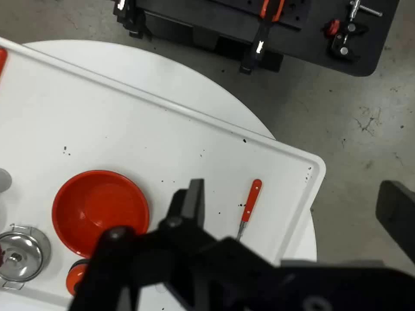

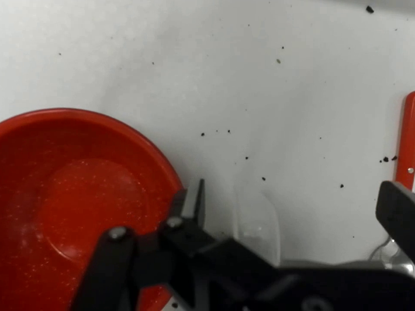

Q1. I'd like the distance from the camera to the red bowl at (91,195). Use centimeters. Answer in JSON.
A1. {"answer_cm": 26.7}

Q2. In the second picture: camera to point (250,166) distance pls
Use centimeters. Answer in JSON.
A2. {"answer_cm": 26.5}

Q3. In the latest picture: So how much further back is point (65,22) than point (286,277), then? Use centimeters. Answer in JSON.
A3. {"answer_cm": 17.9}

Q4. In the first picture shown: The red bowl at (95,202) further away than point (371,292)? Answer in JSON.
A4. {"answer": true}

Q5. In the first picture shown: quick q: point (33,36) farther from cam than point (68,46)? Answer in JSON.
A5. {"answer": true}

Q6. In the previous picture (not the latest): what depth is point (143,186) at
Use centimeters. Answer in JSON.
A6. {"answer_cm": 60.9}

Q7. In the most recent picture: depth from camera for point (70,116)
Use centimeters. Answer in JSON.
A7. {"answer_cm": 21.0}

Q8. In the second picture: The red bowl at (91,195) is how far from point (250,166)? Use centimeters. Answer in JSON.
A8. {"answer_cm": 13.3}

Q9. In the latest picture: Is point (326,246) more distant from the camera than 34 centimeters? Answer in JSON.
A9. {"answer": false}

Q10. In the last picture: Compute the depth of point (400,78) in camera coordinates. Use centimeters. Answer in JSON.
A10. {"answer_cm": 25.6}

